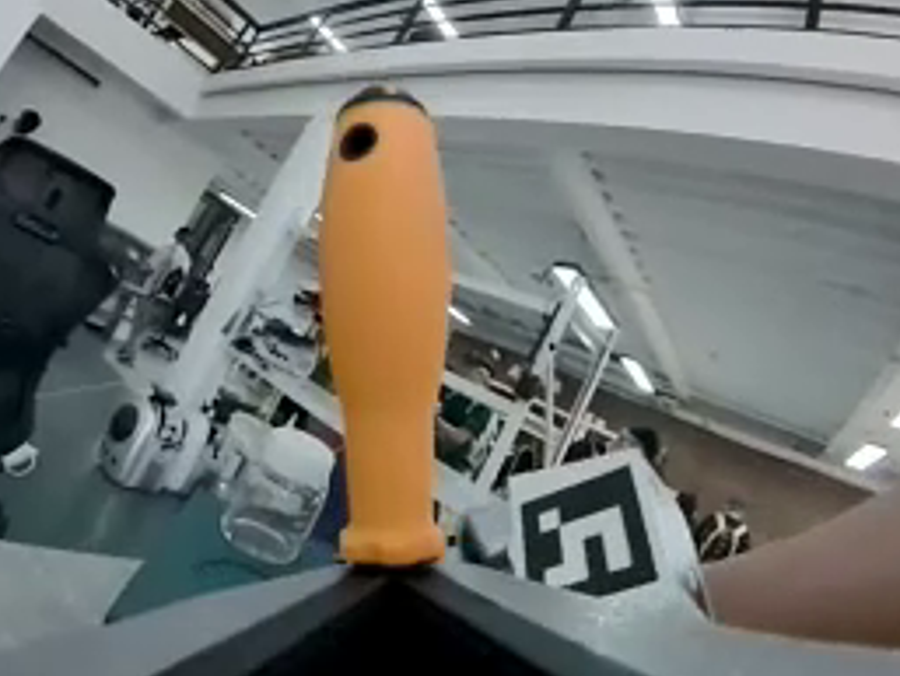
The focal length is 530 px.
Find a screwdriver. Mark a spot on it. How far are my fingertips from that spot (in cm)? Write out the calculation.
Where the fingertips would meet: pixel (424, 545), depth ≈ 11.0 cm
Screwdriver: pixel (386, 330), depth ≈ 10.7 cm
Ahead = object depth − fingertip depth = 10.7 − 11.0 = -0.3 cm
Right of the fingertips ≈ -0.8 cm
Down from the fingertips ≈ -4.8 cm
Straight-line distance = √(ahead² + right² + down²) = √((-0.3)² + (-0.8)² + (-4.8)²) = 4.9 cm
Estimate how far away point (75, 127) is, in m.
4.985
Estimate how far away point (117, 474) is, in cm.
228.6
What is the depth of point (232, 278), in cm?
335.3
